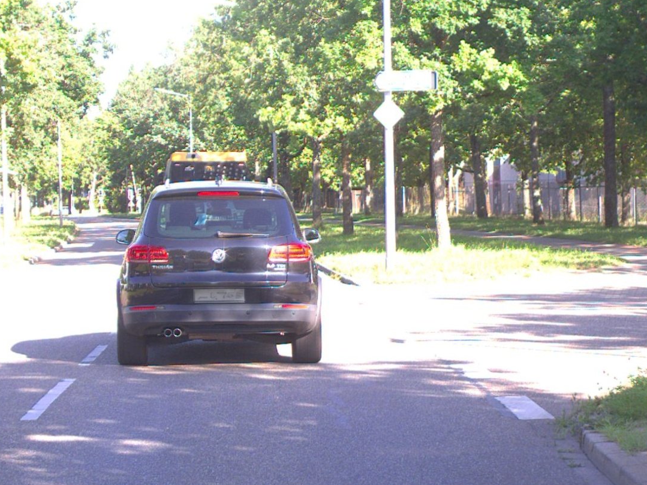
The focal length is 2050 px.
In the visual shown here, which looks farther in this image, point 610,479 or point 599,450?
point 599,450

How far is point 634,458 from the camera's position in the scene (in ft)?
38.1

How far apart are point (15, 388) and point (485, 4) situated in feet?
86.9

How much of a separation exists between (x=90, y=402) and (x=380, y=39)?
2711 centimetres

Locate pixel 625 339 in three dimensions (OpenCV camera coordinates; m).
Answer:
(3.11, 0.99, 21.19)

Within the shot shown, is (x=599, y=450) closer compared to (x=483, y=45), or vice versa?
(x=599, y=450)

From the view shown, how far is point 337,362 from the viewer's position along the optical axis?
18.0 metres

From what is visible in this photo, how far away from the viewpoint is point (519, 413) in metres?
14.5

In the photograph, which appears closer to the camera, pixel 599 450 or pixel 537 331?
pixel 599 450

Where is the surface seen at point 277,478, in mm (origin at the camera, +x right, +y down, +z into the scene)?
(-251, 1283, 11247)

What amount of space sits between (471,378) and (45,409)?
3940 millimetres

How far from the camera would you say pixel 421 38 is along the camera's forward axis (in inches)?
1727

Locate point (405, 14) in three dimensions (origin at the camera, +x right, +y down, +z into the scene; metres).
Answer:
(1.73, -4.80, 43.40)

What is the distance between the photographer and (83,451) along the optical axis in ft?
40.6

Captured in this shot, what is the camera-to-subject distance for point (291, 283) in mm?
17394

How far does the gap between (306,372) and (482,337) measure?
4508mm

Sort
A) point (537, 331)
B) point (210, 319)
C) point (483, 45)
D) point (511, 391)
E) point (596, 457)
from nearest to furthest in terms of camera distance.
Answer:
point (596, 457)
point (511, 391)
point (210, 319)
point (537, 331)
point (483, 45)

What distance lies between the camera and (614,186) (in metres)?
78.1

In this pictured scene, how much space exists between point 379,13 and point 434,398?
2785 cm

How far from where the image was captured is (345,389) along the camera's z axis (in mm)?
16215

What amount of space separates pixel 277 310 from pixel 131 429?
156 inches

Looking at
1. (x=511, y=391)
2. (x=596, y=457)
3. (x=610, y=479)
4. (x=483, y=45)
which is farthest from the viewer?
(x=483, y=45)

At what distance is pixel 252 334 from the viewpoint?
682 inches
